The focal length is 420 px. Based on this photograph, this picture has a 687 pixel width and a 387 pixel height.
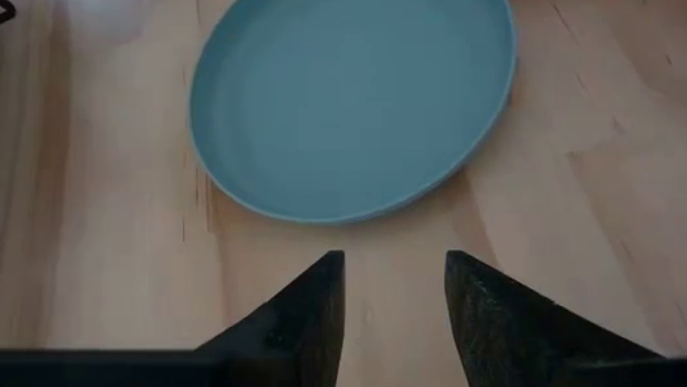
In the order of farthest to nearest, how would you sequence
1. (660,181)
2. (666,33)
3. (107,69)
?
(107,69) > (666,33) > (660,181)

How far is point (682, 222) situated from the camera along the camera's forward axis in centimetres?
16.9

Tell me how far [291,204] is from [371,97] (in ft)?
0.245

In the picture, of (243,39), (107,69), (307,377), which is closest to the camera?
(307,377)

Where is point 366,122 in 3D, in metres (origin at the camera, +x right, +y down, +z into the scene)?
(0.013, -0.039, 0.233)

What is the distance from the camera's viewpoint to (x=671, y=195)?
175 millimetres

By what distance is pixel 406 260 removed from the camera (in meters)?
0.199

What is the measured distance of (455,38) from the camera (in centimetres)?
23.3

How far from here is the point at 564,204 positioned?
0.187 metres

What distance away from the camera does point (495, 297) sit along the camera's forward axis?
76 mm

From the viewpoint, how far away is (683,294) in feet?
0.524

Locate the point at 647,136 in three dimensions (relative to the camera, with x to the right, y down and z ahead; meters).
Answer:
(0.140, -0.026, 0.187)

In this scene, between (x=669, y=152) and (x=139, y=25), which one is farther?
(x=139, y=25)

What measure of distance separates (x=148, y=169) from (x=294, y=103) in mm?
102

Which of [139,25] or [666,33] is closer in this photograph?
[666,33]

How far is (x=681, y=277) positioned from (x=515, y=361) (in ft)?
0.474

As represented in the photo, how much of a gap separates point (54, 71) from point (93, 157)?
0.105 m

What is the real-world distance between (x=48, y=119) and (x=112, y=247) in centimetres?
13.4

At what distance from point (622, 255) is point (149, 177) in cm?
25.9

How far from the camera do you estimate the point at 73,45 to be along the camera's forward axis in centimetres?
34.6

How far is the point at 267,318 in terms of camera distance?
0.070 m

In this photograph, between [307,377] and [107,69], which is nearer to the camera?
[307,377]

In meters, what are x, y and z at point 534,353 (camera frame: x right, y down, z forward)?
(0.029, 0.024, 0.061)
